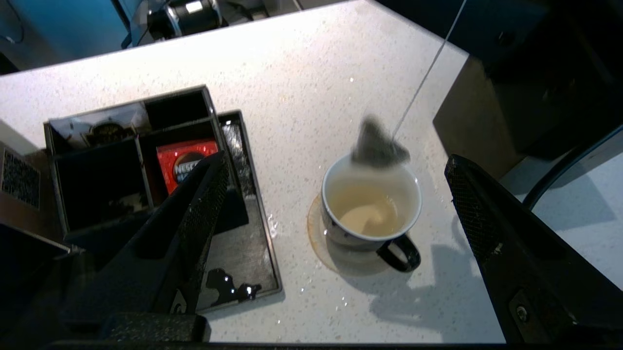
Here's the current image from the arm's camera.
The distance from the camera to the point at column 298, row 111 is 44.6 cm.
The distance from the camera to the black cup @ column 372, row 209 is 32.0 cm.
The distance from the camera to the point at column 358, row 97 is 45.9 cm.
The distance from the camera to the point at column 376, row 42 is 51.4 cm.
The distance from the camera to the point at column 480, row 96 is 33.3 cm.
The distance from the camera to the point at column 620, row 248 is 36.8 cm.
